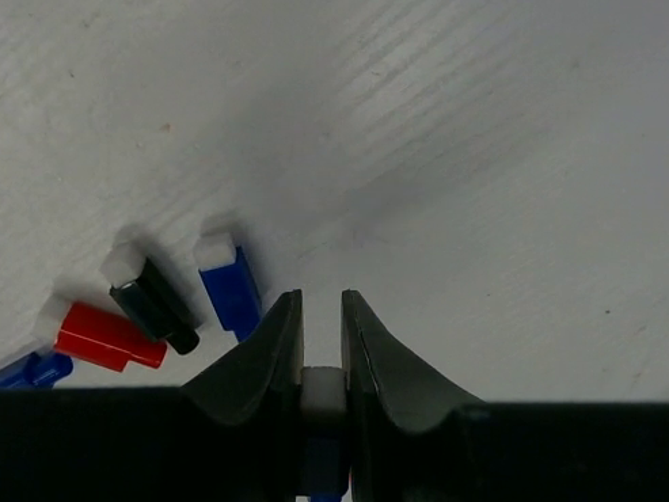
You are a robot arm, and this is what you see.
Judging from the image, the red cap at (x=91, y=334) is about 1.6in long.
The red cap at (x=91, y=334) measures 0.6in across.
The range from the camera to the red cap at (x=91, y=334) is 6.6in.
